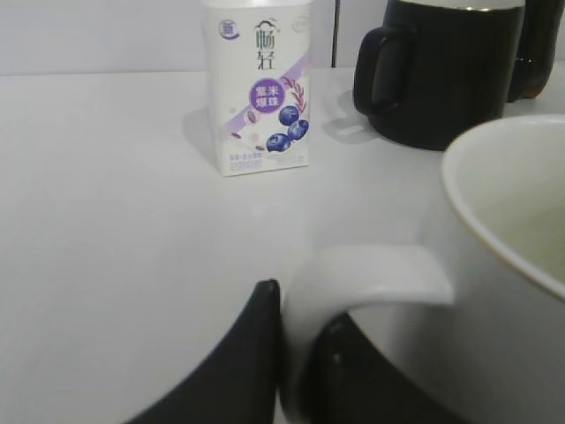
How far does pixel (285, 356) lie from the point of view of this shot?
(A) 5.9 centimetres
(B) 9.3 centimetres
B
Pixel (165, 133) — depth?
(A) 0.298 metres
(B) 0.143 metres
A
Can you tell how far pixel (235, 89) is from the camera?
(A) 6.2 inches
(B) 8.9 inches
B
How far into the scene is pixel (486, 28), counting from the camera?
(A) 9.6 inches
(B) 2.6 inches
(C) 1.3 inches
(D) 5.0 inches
A
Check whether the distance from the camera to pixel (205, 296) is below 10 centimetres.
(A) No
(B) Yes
A
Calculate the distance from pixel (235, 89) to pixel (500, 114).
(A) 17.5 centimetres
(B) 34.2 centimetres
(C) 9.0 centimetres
A
